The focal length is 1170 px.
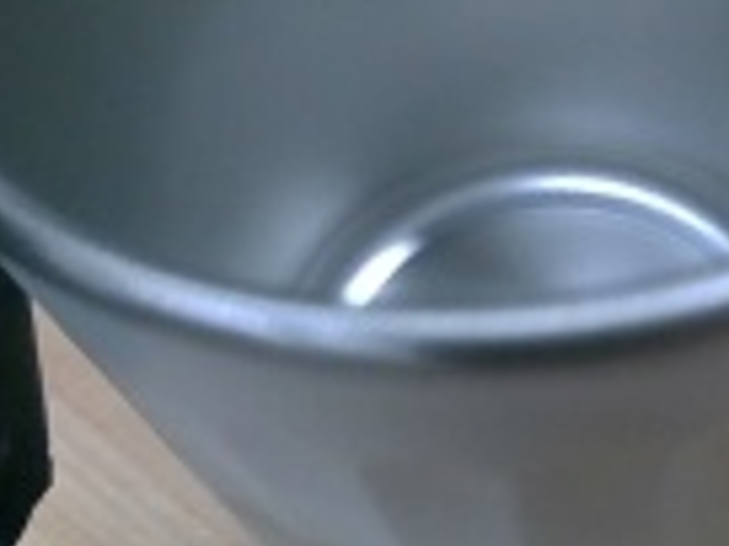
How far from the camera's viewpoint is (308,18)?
0.12 metres

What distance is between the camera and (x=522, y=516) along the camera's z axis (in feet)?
0.23

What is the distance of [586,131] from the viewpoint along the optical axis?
14.6 centimetres

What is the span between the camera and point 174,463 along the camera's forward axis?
16.6cm

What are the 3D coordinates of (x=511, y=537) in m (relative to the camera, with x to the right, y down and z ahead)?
(0.011, 0.018, 0.082)

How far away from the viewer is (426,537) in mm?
84

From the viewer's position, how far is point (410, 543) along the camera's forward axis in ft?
0.28

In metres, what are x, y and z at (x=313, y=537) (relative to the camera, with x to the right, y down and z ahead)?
(-0.004, 0.020, 0.093)

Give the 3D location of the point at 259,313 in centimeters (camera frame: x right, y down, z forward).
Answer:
(-0.4, 0.2, 5.4)

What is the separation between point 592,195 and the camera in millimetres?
150

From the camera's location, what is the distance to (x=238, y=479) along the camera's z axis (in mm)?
90

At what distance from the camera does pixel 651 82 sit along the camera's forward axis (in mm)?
137
